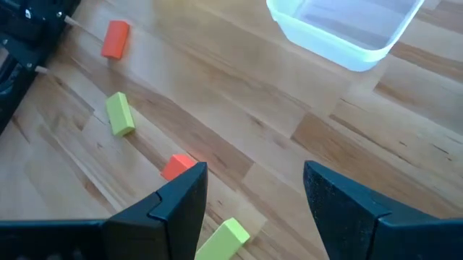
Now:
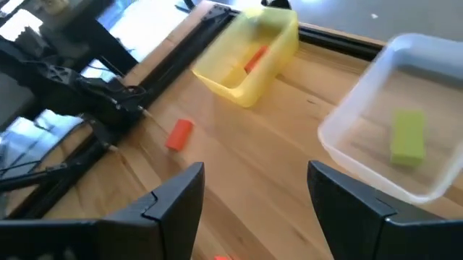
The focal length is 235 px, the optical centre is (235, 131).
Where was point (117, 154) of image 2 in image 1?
[49, 75]
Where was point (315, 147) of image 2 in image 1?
[269, 28]
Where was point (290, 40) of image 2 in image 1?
out of view
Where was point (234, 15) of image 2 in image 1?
out of view
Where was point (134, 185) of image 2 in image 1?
[77, 105]
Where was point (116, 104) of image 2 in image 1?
[23, 10]
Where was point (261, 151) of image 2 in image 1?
[211, 42]
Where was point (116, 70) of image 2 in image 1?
out of view
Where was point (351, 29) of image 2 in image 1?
out of view
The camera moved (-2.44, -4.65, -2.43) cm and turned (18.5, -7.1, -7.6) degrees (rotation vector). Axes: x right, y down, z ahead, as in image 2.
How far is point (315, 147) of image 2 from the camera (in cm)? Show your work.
Match in image 1: (269, 28)
Lens distortion: small
Corrected for the turn = (269, 28) rotated by (-18.5, 7.1, 7.6) degrees = (304, 115)
Parallax in y = 115 − 147 = -32 px
Pixels from centre = 115 − 131 = -16 px
Depth = (focal length × move down − pixels from centre × move ahead) ÷ parallax = (235 × (-4.65) − (-16) × (-2.43)) ÷ (-32) = (-1092.75 − 38.88) ÷ (-32) = -1131.63 ÷ (-32) = 35.4 cm
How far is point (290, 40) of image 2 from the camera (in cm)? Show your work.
Match in image 1: out of view, so can't triangulate
Depth ≈ 42.6 cm
